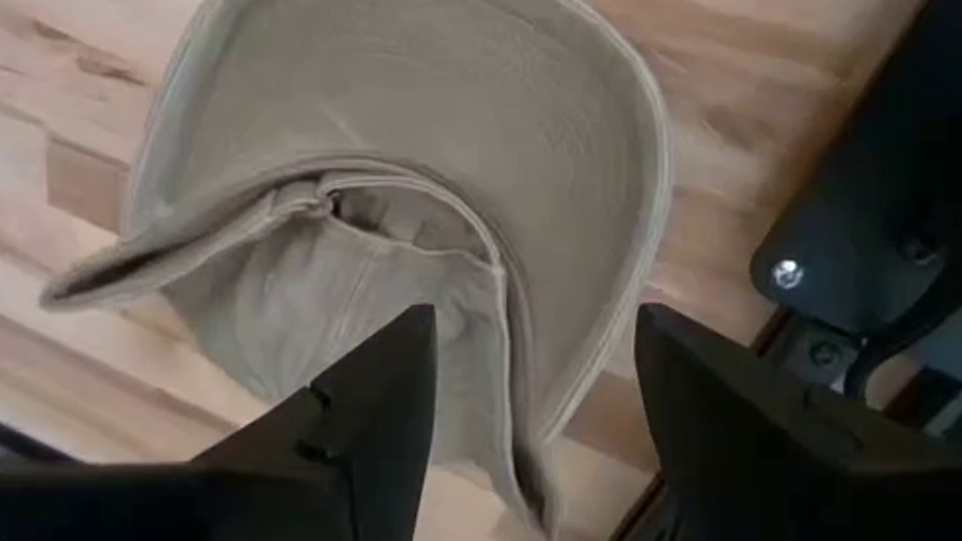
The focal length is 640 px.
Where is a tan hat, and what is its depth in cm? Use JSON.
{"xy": [407, 149], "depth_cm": 22.0}
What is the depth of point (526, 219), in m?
0.219
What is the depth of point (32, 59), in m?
0.262
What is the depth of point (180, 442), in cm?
35.5
